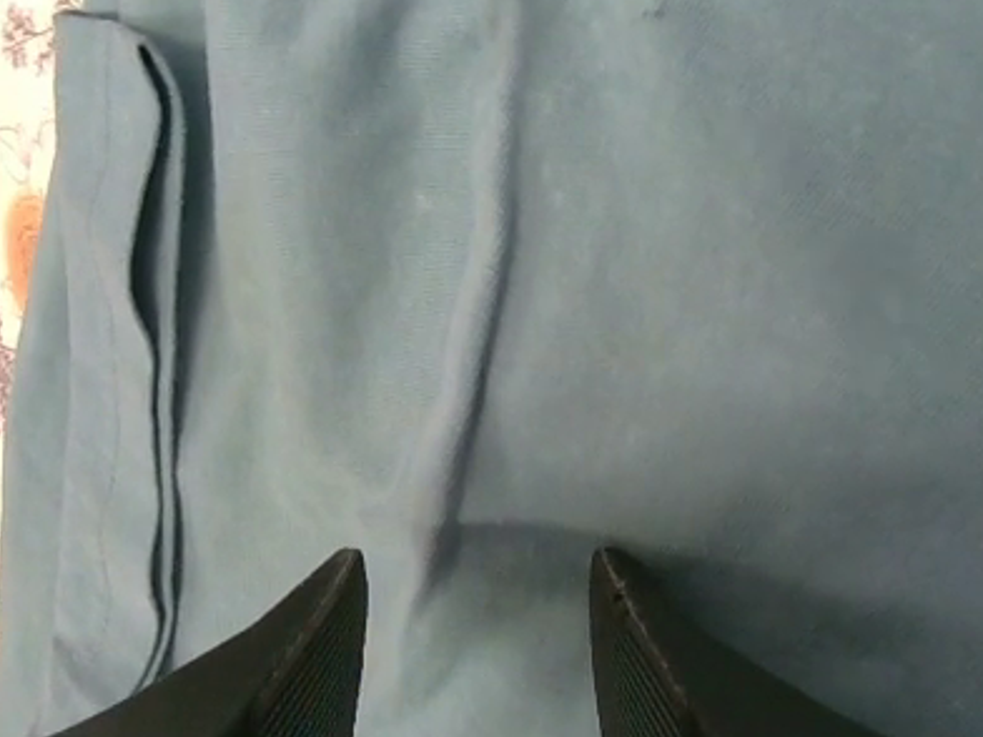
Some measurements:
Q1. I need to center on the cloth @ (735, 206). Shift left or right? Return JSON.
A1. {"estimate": "right"}

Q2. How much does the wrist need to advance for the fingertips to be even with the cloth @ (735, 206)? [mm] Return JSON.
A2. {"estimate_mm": 25}

